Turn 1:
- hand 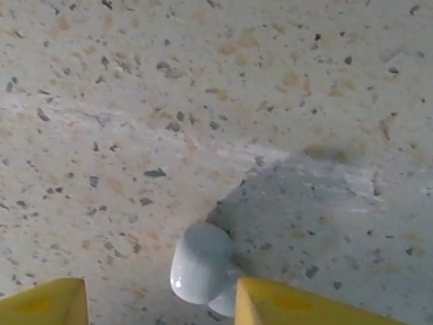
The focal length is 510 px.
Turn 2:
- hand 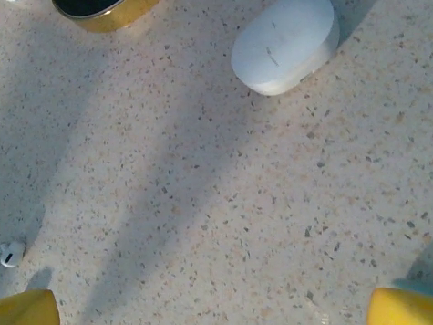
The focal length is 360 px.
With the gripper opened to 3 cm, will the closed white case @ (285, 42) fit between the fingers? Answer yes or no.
no

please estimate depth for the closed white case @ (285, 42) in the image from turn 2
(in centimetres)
around 18.2 cm

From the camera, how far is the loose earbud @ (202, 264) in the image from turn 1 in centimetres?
around 13.1 cm

